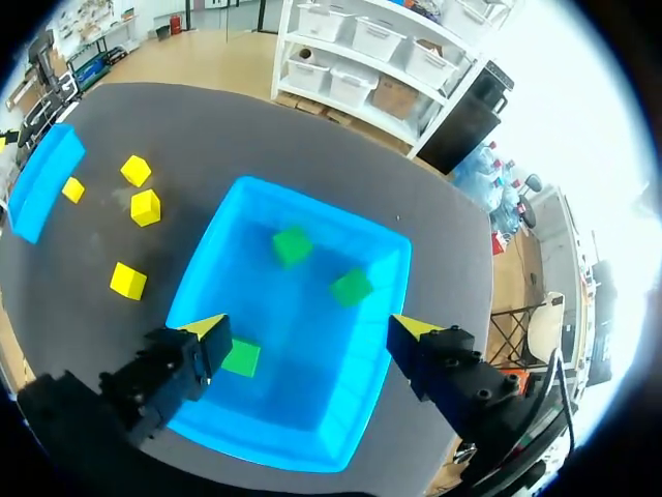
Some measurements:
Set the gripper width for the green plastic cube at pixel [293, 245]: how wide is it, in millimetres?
about 33 millimetres

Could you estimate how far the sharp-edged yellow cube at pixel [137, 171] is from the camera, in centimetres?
about 20.7 centimetres

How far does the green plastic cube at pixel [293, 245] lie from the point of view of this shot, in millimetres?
about 205 millimetres

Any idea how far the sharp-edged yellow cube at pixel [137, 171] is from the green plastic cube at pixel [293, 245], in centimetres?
about 24.1 centimetres

